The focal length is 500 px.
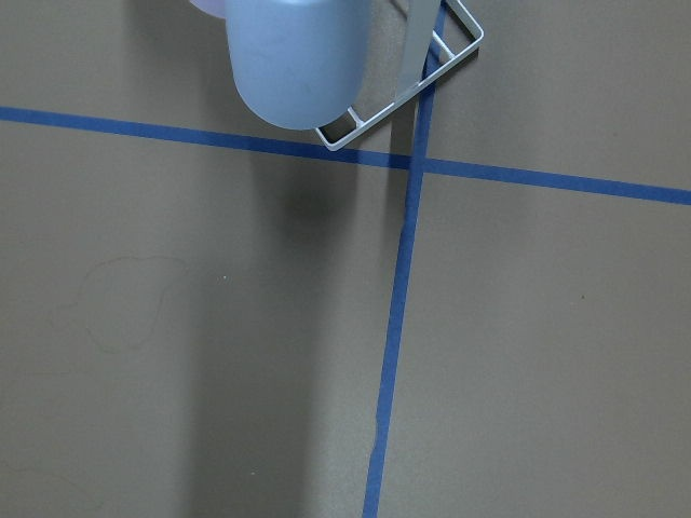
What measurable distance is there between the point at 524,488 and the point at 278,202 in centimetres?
26.8

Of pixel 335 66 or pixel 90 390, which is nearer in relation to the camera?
pixel 335 66

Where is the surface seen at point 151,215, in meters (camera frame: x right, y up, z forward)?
(-0.141, 0.031, 0.363)

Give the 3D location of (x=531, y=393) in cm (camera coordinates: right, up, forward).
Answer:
(13.1, -9.6, 35.2)

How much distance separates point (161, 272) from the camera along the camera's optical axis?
36.2cm

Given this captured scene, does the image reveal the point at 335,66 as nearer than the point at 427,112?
Yes

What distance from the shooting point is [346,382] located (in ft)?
1.169

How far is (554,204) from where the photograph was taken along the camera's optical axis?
0.353 metres

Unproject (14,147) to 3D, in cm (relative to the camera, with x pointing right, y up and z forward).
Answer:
(-24.4, 8.1, 36.6)

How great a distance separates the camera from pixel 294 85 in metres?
0.246

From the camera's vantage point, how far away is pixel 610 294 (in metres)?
0.351

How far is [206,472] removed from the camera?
1.178ft

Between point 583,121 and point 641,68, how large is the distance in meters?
0.056

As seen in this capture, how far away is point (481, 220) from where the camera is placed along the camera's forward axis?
1.163 ft

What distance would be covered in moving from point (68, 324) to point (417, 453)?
0.885 ft

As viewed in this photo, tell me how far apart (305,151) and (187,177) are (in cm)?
8.8

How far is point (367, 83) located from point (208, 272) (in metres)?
0.178

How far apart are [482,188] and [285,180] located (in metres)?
0.141

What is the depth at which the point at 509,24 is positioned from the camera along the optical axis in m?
0.355

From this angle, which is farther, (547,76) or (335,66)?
(547,76)

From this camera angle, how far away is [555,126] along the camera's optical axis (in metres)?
0.353
